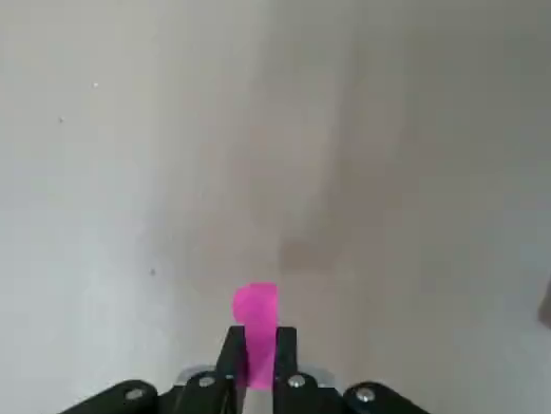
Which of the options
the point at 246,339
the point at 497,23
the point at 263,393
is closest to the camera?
the point at 246,339

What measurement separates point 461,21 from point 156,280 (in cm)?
19.2

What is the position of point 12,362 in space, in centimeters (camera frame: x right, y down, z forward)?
(-14.0, 8.3, 21.7)

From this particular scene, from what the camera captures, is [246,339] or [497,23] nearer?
[246,339]

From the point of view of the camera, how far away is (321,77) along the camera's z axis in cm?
19.2

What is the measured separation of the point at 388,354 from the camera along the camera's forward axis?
0.209 m

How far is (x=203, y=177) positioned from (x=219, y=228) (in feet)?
0.085

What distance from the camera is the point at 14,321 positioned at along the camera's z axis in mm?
214

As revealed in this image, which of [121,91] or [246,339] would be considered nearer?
[246,339]

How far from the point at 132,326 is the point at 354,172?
0.138m

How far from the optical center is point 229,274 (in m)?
0.207

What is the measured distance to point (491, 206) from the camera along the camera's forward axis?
7.76 inches

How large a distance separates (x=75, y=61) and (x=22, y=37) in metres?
0.026

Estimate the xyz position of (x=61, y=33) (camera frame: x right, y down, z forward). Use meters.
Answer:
(-0.100, -0.081, 0.194)

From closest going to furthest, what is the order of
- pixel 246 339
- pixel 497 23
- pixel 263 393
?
pixel 246 339
pixel 497 23
pixel 263 393

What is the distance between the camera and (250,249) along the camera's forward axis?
205mm

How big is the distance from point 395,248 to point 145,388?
136 millimetres

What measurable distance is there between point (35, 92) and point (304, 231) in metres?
0.145

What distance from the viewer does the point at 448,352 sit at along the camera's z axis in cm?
20.8

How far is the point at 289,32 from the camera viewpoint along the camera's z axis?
0.623 feet

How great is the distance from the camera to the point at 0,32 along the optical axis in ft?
0.639

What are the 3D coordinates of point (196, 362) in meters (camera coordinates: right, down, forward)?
(-0.041, 0.082, 0.214)
